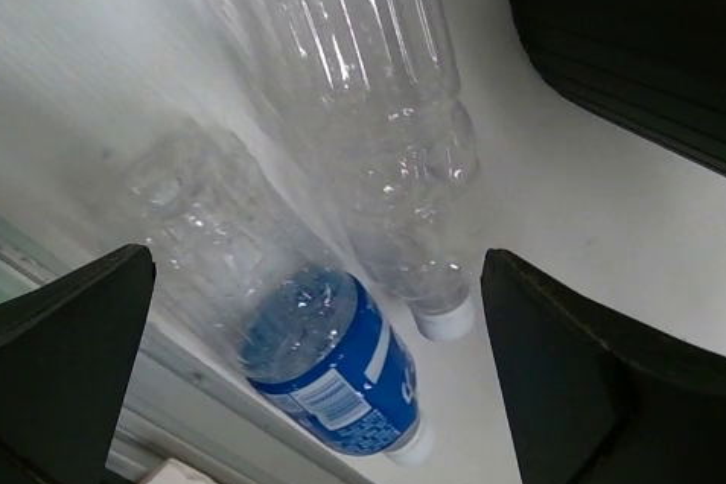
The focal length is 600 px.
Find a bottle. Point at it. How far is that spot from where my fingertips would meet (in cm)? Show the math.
Where the fingertips would meet: at (313, 260), depth ≈ 14.9 cm
Bottle: at (247, 277), depth ≈ 28.3 cm
Ahead = object depth − fingertip depth = 28.3 − 14.9 = 13.4 cm
Right of the fingertips ≈ -3.6 cm
Down from the fingertips ≈ 2.3 cm
Total distance = √(ahead² + right² + down²) = √(13.4² + (-3.6)² + 2.3²) = 14.1 cm
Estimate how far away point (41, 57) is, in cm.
21.6
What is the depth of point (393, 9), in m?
0.204
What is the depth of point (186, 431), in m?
0.306
